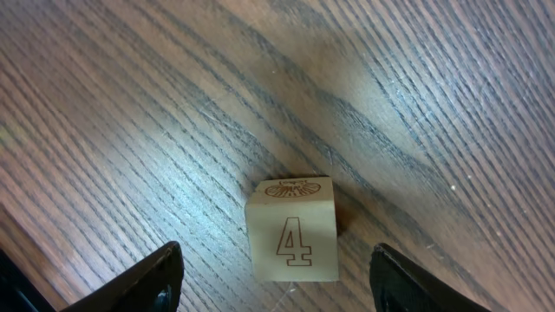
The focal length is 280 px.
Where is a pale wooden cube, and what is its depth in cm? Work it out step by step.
Position in the image: (290, 208)
Edge pixels: (248, 234), (336, 228)
Span in the image = √((336 - 248)² + (234 - 228)²) = 88 px
True span ≈ 2.9 cm
Distance from the camera = focal length · true span / span in the image = 280 · 2.9 / 88 = 9.2 cm
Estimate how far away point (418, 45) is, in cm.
10.4
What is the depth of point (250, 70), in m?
0.115
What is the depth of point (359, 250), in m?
0.123
